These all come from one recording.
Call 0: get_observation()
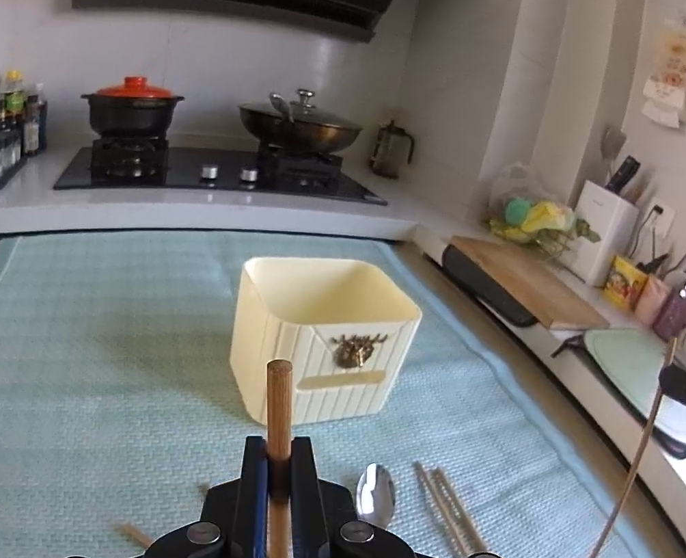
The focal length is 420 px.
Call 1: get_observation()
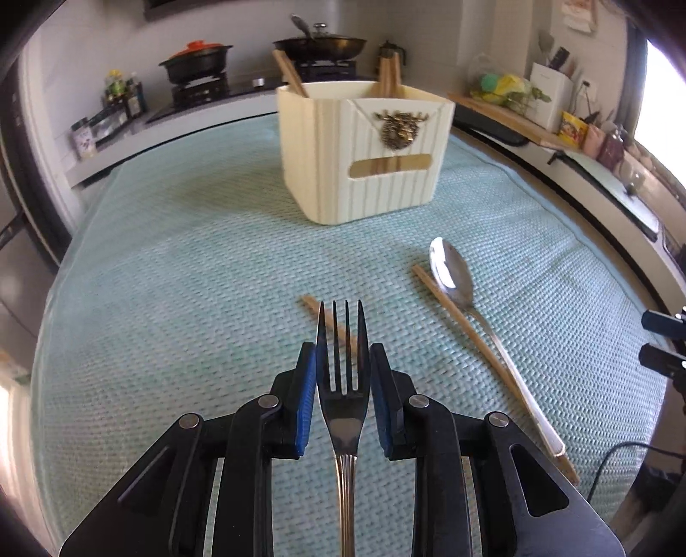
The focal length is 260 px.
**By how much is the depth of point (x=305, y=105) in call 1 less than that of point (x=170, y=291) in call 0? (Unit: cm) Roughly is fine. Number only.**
39

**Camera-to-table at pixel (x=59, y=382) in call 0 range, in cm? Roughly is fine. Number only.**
35

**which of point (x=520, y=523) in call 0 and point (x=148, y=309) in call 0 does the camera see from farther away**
point (x=148, y=309) in call 0

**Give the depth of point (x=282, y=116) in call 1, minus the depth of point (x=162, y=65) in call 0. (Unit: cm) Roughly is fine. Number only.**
-81

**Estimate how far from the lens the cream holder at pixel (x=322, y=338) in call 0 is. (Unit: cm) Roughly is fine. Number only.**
35

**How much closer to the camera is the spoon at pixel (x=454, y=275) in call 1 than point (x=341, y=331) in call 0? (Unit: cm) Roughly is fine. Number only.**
16

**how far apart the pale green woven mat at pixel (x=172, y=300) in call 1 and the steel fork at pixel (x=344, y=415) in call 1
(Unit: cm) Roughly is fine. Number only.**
18

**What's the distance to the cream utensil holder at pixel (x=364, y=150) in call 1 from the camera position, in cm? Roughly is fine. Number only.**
20

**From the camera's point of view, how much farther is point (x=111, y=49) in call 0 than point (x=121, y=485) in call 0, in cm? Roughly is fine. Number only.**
66

